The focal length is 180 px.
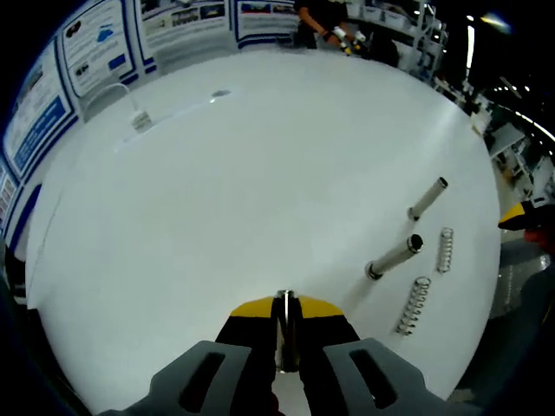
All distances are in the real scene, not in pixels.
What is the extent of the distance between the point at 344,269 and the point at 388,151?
7.54 inches

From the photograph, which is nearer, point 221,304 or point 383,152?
point 221,304

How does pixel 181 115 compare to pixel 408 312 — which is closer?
pixel 408 312

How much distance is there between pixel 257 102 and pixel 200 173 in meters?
0.18

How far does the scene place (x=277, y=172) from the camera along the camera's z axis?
18.8cm

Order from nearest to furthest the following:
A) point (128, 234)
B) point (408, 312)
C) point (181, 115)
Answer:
point (408, 312) < point (128, 234) < point (181, 115)

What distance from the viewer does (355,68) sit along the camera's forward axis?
0.55 metres

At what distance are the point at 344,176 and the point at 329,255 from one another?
92 mm

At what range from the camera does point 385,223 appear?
0.16 metres

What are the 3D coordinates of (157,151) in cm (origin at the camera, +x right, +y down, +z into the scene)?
(-17.6, -8.8, 21.0)

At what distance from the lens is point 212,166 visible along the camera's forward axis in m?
0.19

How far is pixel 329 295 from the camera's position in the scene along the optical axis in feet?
0.41

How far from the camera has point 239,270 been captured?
13.3cm

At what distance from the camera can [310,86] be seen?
1.130 ft

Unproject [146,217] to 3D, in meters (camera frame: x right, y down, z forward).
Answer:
(-0.138, 0.005, 0.154)

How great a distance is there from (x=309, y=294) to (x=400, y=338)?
3.63 inches

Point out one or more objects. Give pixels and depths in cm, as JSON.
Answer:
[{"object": "standing pins", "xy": [394, 257], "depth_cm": 9.9}]

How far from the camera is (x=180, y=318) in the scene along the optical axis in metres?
0.11
